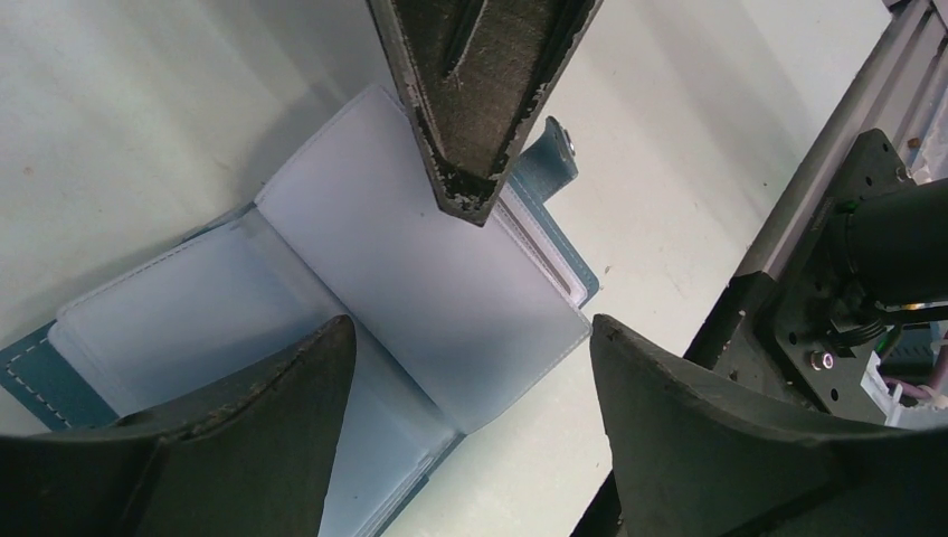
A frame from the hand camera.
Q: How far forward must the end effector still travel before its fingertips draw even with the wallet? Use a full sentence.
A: Counting only the direction the gripper points, the wallet is ahead of the jaw tips by 0.6 cm.
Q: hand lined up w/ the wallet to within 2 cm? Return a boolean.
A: True
